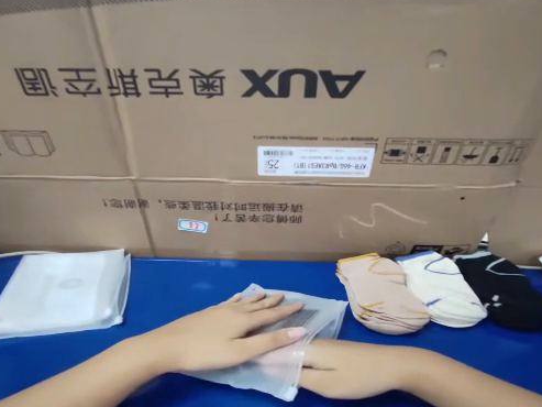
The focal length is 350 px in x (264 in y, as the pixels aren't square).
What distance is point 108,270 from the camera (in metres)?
0.494

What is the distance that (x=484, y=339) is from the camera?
0.401 meters

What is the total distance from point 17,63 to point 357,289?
52.0 centimetres

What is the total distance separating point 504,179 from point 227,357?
1.504 ft

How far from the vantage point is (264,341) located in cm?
28.8

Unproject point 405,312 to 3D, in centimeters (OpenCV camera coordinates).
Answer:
(15.9, 16.9, 39.0)

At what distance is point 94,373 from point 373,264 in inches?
15.27

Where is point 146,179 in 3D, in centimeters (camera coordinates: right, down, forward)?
(-17.3, -3.9, 50.3)

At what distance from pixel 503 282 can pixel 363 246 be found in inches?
7.96

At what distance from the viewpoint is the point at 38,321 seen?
0.385m

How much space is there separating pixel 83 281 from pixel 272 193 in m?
0.306

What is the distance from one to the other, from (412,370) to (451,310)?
18.0cm

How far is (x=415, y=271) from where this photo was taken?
499mm

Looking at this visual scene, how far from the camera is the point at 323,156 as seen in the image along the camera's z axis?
0.470m

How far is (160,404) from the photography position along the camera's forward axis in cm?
28.4

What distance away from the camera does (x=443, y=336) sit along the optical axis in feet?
1.323

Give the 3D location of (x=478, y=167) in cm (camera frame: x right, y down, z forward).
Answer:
(26.4, -5.5, 47.5)

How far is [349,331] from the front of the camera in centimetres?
38.4
